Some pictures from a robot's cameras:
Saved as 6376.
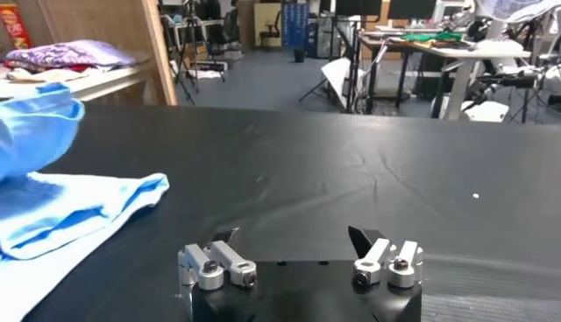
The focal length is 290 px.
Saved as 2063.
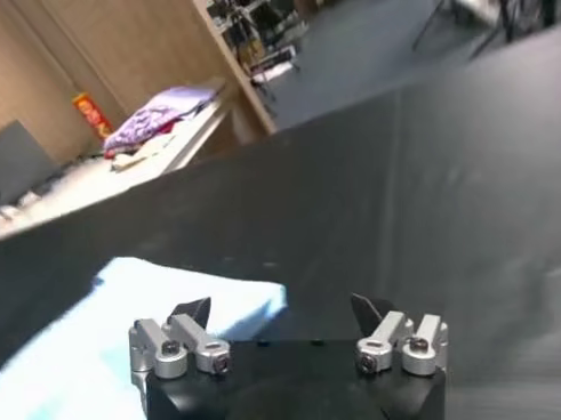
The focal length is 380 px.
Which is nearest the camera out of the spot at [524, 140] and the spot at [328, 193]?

the spot at [524, 140]

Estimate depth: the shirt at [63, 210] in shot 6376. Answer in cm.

27.4 cm

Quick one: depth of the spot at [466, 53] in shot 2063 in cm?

275.4 cm

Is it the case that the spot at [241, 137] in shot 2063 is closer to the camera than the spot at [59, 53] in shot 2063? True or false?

true

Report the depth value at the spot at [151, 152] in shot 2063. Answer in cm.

92.9 cm

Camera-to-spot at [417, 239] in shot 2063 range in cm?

30.6 cm

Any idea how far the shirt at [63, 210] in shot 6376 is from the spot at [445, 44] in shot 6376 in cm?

160.0 cm

